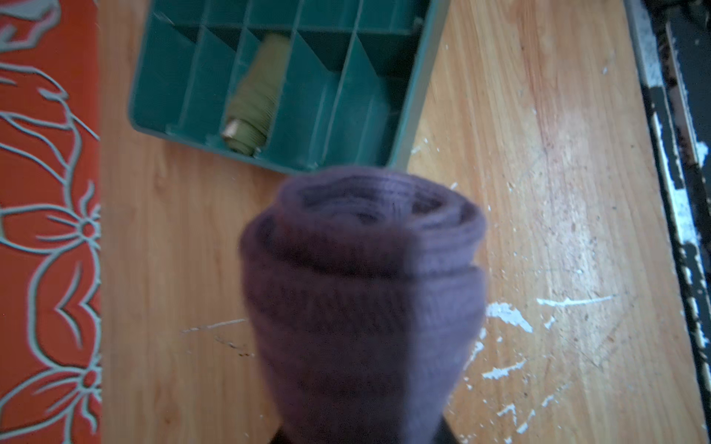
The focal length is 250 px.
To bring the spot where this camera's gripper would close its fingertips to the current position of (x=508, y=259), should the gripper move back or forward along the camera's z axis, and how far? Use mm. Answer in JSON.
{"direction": "forward", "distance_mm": 121}

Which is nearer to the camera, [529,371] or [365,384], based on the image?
[365,384]

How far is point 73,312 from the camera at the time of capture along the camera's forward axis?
0.406m

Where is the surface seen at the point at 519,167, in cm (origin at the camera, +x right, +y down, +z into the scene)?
(13.7, -3.8, 21.6)

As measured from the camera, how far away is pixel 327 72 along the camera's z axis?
0.272m

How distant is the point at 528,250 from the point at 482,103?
0.128 meters

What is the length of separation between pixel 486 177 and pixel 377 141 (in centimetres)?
10.9

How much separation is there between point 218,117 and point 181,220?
0.527 ft

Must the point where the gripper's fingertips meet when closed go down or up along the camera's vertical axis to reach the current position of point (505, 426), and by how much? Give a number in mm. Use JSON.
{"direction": "down", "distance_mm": 118}

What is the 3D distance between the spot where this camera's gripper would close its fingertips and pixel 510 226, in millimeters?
183

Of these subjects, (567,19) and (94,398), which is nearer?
(567,19)

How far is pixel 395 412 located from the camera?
0.194ft

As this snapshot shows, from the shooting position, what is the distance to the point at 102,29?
44.5cm

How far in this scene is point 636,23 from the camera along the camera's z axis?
0.196 m

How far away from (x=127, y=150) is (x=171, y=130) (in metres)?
0.242

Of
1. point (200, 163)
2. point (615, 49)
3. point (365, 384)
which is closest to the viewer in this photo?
point (365, 384)

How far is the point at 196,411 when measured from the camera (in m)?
0.329

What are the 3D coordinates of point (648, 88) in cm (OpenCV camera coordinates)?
(22.2, -9.1, 19.2)

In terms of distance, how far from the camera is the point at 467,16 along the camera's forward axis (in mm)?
236

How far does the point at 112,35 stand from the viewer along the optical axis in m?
0.433

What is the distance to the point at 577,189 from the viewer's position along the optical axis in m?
0.202

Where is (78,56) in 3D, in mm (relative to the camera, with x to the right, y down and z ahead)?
(-511, -265, 448)

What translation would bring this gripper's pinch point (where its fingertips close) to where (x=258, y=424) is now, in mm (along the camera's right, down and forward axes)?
(-121, 183, 202)

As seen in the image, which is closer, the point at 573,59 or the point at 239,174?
the point at 573,59

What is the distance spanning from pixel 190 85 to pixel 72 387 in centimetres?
49.2

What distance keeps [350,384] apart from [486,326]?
20.4cm

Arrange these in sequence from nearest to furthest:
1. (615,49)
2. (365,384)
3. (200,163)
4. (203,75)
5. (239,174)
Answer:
(365,384)
(615,49)
(203,75)
(239,174)
(200,163)
